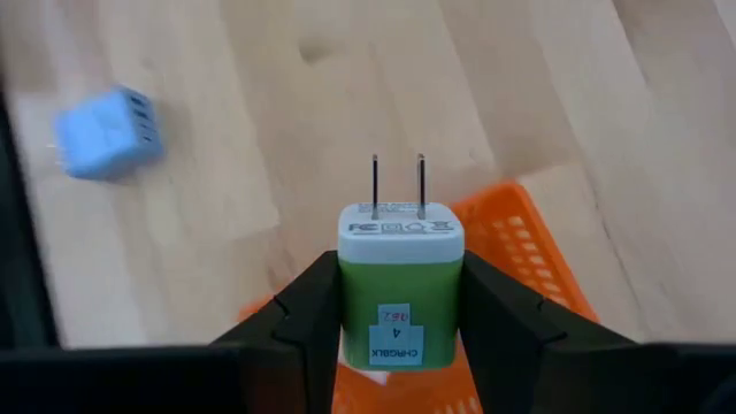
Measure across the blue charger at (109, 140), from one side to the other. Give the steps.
Actual size ≈ 5.3 cm
Edges: (90, 99), (126, 175)
Size in the image = √((126 − 90)² + (175 − 99)²) = 84 px
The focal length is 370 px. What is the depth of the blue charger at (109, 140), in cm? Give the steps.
Distance = focal length × actual size / size in the image = 370 × 5.3 / 84 = 23.3 cm
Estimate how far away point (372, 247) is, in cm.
8.7
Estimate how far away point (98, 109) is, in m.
0.240
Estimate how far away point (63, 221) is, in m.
0.272
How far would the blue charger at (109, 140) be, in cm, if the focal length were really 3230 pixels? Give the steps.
Distance = focal length × actual size / size in the image = 3230 × 5.3 / 84 = 203.8 cm
